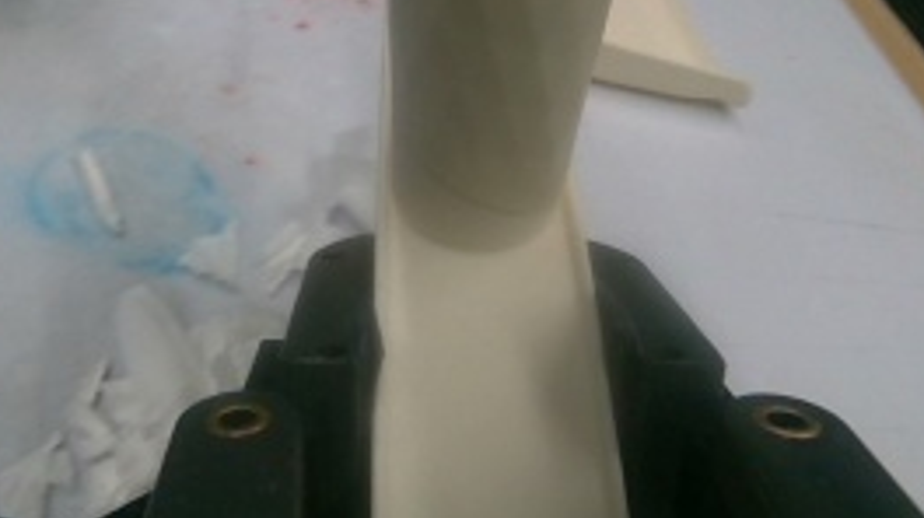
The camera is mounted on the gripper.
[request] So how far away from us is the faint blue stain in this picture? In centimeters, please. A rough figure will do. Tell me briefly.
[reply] About 20 centimetres from the camera.
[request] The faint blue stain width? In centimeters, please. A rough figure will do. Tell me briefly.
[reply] Probably around 5 centimetres.
